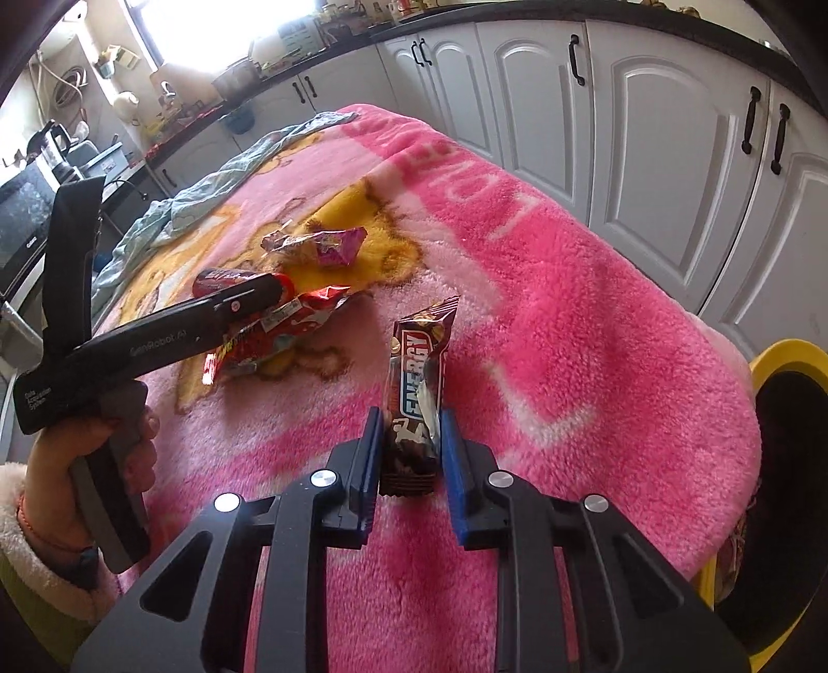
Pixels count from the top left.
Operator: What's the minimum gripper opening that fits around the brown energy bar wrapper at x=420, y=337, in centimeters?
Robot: 2.1 cm
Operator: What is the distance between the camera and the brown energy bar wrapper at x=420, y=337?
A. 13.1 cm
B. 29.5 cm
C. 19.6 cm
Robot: A.
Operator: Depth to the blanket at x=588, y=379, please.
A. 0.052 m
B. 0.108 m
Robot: B.
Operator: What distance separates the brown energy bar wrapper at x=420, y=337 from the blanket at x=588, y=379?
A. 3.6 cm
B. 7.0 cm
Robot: B.
